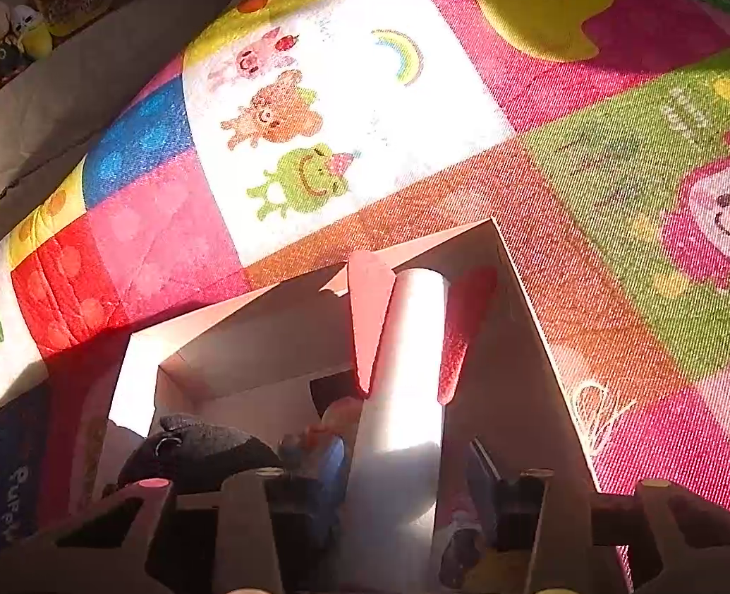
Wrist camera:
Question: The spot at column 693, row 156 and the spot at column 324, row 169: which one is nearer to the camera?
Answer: It's the spot at column 693, row 156.

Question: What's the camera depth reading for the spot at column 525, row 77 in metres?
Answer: 0.327 m from the camera.

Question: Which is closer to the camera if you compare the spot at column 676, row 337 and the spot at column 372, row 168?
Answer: Closer: the spot at column 676, row 337

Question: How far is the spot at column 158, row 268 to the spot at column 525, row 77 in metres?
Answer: Around 0.288 m, point to point.

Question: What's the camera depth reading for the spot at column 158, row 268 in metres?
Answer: 0.355 m or so.

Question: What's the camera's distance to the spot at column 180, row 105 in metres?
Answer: Approximately 0.367 m.

